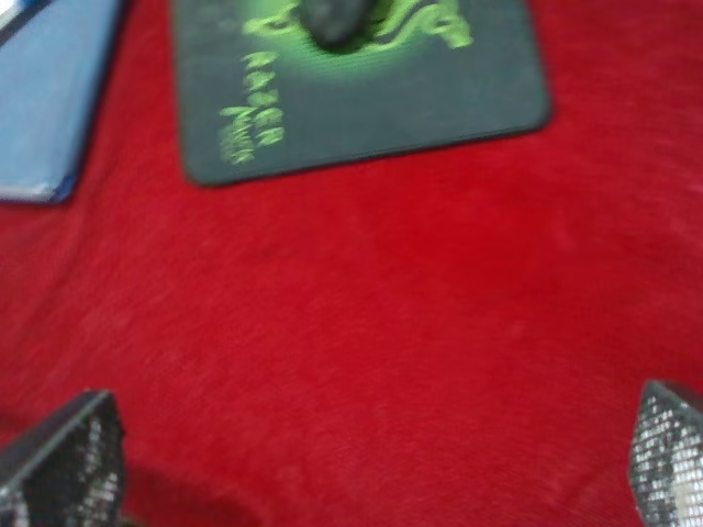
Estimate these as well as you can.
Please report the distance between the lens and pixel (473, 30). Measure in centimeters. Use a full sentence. Seen from the camera, pixel (473, 30) lies at a depth of 47 centimeters.
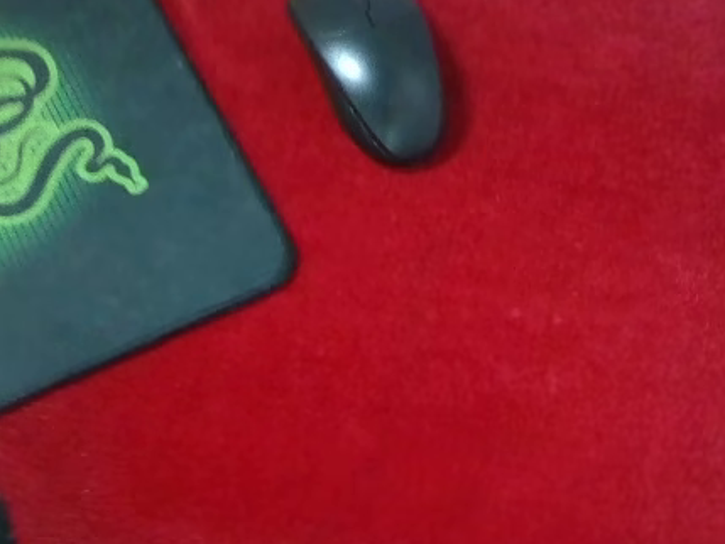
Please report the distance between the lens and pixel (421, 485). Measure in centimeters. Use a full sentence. Seen from the camera, pixel (421, 485) lies at a depth of 42 centimeters.
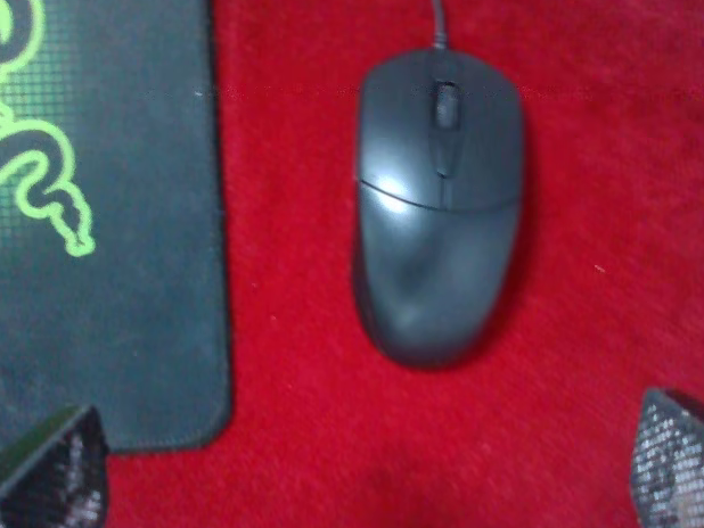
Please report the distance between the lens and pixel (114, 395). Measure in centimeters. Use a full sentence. Seen from the camera, pixel (114, 395) lies at a depth of 26 centimeters.
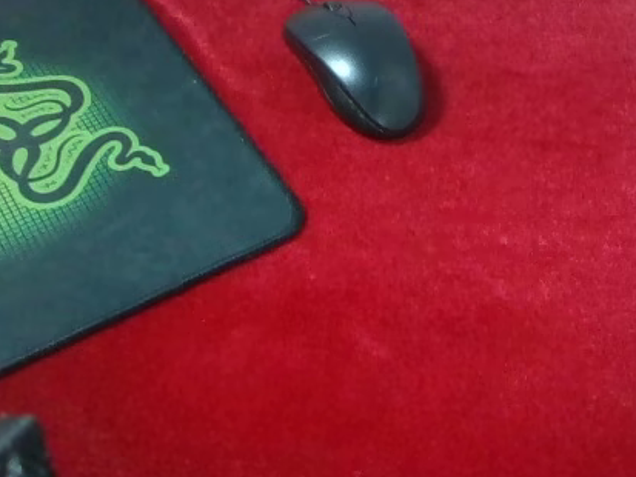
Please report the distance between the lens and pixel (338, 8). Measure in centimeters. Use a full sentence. Seen from the camera, pixel (338, 8) lies at a depth of 53 centimeters.
